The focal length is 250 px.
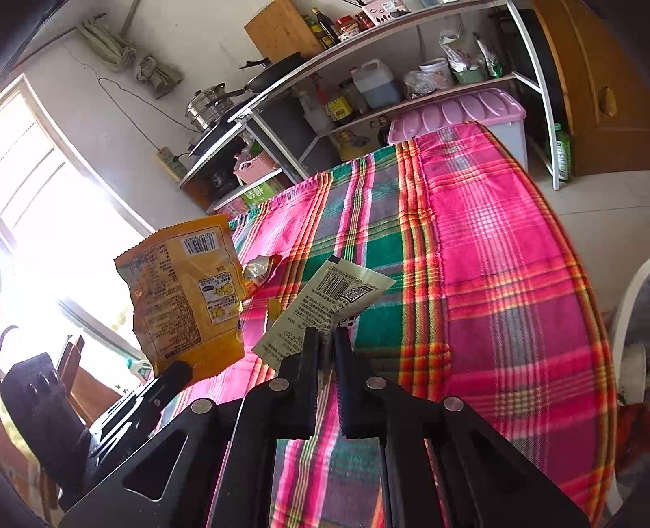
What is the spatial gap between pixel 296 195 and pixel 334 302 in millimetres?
317

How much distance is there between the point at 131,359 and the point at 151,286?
1.36m

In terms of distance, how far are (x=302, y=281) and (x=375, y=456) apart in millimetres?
184

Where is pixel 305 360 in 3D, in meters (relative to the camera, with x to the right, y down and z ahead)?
(-0.007, 0.033, 0.091)

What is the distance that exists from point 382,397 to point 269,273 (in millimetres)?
241

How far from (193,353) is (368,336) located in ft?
0.43

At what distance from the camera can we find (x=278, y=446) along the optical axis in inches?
6.06

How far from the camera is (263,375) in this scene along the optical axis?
0.690 feet

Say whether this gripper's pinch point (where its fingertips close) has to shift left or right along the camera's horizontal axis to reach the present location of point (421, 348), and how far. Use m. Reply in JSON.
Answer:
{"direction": "right", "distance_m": 0.061}

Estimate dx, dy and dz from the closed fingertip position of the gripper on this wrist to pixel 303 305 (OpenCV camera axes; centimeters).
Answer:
(-1.3, -1.8, 1.6)

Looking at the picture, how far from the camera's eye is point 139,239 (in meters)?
1.15

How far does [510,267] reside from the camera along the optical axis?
0.14 metres

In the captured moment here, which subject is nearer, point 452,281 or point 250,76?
point 452,281

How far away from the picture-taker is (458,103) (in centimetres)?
70.1

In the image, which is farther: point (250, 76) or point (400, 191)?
point (250, 76)

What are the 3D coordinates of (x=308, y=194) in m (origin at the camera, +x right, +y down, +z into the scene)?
(-0.024, -0.127, 0.391)

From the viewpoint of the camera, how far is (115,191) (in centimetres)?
92.0

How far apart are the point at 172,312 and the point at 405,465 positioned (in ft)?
0.55

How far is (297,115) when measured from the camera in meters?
1.01

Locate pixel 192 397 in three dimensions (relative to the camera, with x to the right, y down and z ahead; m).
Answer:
(-0.161, 0.152, 0.250)

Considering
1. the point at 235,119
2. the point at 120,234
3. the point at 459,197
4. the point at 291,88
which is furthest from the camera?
the point at 120,234

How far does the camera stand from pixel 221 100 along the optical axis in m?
0.92

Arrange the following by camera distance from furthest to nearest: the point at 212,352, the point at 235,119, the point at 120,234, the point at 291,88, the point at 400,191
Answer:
the point at 120,234
the point at 291,88
the point at 235,119
the point at 400,191
the point at 212,352

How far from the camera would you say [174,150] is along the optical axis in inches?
45.35

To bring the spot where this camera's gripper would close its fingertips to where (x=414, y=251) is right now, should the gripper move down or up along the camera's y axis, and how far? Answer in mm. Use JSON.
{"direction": "up", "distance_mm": 55}

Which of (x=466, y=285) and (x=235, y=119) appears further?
(x=235, y=119)

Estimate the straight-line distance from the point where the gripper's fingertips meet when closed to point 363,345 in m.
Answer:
0.06
